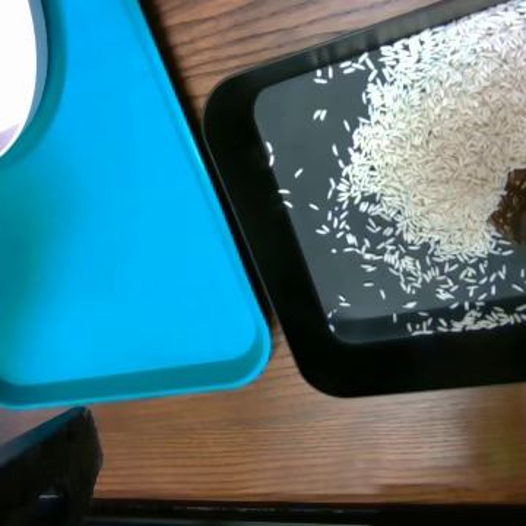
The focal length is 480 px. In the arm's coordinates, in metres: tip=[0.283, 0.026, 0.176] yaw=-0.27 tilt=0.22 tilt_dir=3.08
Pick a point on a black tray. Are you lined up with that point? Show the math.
Black tray: pixel (361, 360)
Spot straight below the gripper: (397, 176)
Error right in the image: about -0.013 m
Error up in the image: about -0.119 m
Image right, in the arm's axes = (cos(yaw), sin(yaw)) = (cos(-0.27), sin(-0.27)) = (0.964, -0.267)
Image up, in the arm's axes = (-sin(yaw), cos(yaw)) = (0.267, 0.964)
Move = error right * image right + error up * image up = -0.013 * (0.964, -0.267) + (-0.119) * (0.267, 0.964) = (-0.044, -0.111) m
New position = tip + move = (0.283, 0.026) + (-0.044, -0.111) = (0.239, -0.085) m
Length of the move = sqrt((-0.044)^2 + (-0.111)^2) = 0.119 m
Lined up (within 0.02 m)? 0.119 >= 0.02, so no
